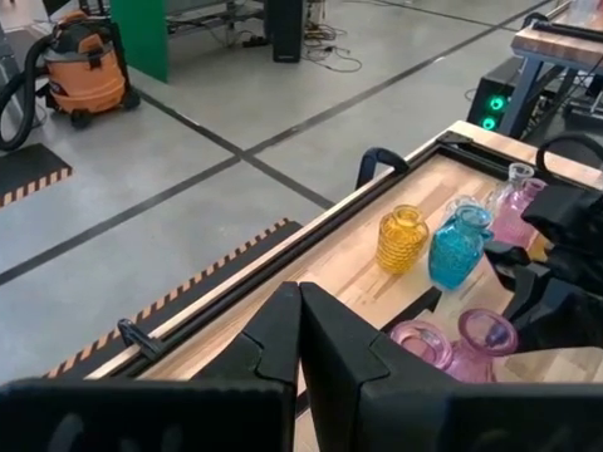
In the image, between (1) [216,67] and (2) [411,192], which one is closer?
(2) [411,192]

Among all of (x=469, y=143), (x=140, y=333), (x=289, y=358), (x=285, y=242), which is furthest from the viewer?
(x=469, y=143)

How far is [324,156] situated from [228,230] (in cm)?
88.4

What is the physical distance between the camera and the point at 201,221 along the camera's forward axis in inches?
79.77

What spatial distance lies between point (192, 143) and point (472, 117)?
1.680m

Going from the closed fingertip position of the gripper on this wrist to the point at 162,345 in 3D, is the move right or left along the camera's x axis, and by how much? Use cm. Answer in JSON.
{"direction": "left", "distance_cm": 17.9}

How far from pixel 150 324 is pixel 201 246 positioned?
1.546ft

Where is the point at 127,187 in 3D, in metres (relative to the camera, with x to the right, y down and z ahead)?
(-0.975, -0.214, 2.198)

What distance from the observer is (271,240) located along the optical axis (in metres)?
1.940

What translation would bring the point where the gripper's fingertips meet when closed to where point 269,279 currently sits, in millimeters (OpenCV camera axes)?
(-51, 63, 522)

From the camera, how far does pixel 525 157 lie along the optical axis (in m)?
0.938

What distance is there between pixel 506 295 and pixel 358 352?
655 millimetres

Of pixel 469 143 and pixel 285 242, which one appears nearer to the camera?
pixel 285 242

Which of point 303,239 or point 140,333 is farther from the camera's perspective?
point 303,239

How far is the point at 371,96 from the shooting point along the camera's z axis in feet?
10.719

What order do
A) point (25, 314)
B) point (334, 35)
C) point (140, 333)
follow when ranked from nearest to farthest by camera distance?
point (140, 333) < point (25, 314) < point (334, 35)

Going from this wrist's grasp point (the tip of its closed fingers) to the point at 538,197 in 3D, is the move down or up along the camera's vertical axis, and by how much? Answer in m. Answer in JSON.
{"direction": "up", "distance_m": 0.043}

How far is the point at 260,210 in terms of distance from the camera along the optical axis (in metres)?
2.117

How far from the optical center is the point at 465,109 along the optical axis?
10.374ft

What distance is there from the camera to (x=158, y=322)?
155.1cm

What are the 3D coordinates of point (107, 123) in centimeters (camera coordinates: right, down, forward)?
(-135.5, -71.5, 272.3)

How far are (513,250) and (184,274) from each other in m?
1.547

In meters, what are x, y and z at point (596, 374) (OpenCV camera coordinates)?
(0.377, 0.192, 0.553)

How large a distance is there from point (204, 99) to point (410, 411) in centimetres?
327.6

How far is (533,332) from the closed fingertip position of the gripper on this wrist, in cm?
29.3

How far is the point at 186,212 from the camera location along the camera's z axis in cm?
207.0

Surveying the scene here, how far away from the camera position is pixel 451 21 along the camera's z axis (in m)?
4.900
